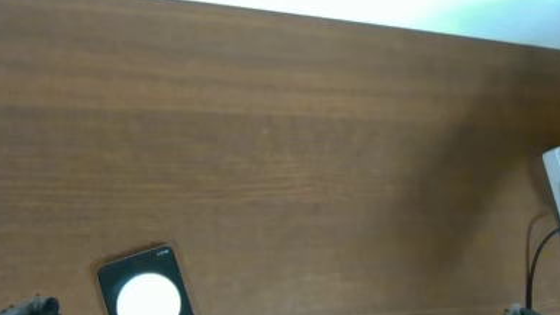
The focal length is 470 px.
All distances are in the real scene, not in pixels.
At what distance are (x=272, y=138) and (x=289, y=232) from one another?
111 mm

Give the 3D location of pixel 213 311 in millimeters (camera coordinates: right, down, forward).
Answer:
(-64, 149, 455)

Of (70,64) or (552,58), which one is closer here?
(70,64)

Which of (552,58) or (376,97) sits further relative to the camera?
(552,58)

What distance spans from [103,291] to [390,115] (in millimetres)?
404

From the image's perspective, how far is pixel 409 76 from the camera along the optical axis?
2.162 ft

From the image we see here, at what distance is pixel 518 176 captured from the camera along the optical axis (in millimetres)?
661

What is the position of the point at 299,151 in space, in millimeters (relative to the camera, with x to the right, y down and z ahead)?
(23, -7, 553)

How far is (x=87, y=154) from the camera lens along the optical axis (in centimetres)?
46.9

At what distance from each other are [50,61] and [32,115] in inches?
2.49

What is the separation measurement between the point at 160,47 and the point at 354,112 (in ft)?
0.82

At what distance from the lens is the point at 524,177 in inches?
26.17

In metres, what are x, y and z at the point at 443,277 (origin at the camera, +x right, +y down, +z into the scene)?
(0.195, 0.144, 0.557)

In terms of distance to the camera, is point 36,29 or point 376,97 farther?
point 376,97

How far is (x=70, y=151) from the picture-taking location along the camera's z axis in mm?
465

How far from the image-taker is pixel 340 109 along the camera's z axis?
0.60 metres

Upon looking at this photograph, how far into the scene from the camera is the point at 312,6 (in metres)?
0.62

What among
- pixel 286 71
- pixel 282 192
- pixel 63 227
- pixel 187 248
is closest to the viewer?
pixel 63 227

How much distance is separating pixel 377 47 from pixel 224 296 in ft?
1.31

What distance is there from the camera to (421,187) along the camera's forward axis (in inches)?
23.42

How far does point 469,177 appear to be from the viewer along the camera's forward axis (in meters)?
0.63

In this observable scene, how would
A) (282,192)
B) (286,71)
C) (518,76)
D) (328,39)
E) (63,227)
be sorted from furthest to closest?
(518,76) → (328,39) → (286,71) → (282,192) → (63,227)

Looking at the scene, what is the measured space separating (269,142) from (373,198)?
14.2 centimetres
